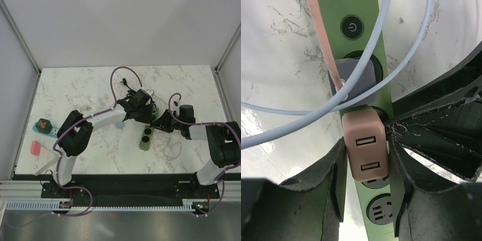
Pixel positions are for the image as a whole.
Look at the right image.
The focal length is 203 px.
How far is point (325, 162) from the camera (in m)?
0.10
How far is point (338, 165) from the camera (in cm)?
10.0
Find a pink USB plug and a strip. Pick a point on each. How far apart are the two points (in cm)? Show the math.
Pink USB plug: pixel (367, 148), depth ≈ 12.8 cm
Strip: pixel (363, 14), depth ≈ 15.0 cm
Gap across the image ≈ 9.6 cm
Depth gap = 15.0 - 12.8 = 2.2 cm
Distance = sqrt(gap across the image^2 + depth gap^2) = sqrt(9.6^2 + 2.2^2) = 9.8 cm
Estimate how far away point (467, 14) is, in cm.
21.6
